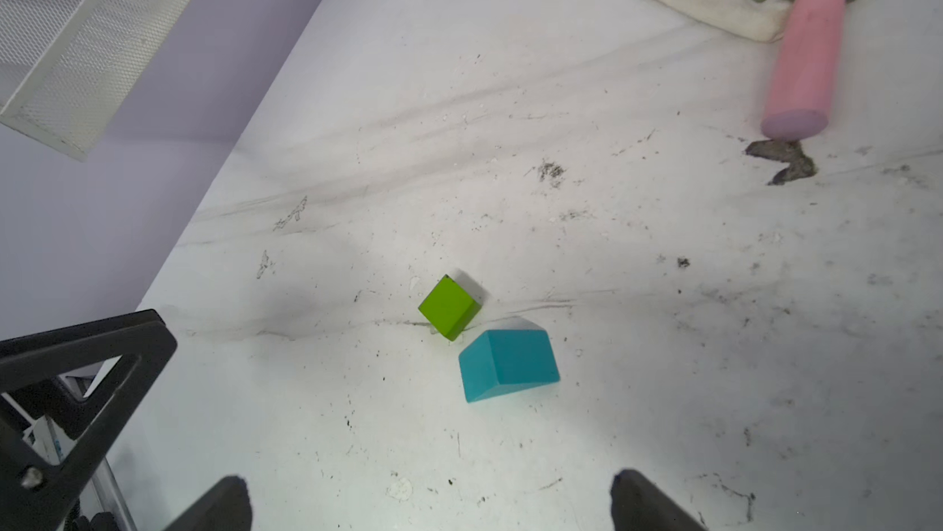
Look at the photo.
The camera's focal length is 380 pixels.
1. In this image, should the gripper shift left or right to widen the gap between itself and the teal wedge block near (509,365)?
Left.
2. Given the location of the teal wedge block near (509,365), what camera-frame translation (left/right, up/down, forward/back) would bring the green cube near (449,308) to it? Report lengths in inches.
Right by 1.2 inches, down by 1.0 inches, back by 1.6 inches.
